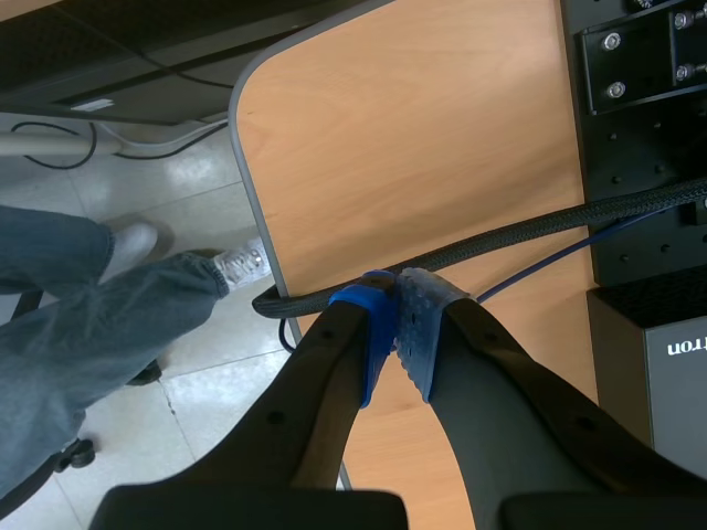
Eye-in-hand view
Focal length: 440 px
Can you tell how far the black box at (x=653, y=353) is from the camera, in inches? 10.7 inches.
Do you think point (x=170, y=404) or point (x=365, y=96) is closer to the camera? Point (x=365, y=96).
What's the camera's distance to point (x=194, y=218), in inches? 43.2 inches.
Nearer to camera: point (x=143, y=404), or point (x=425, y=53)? Point (x=425, y=53).
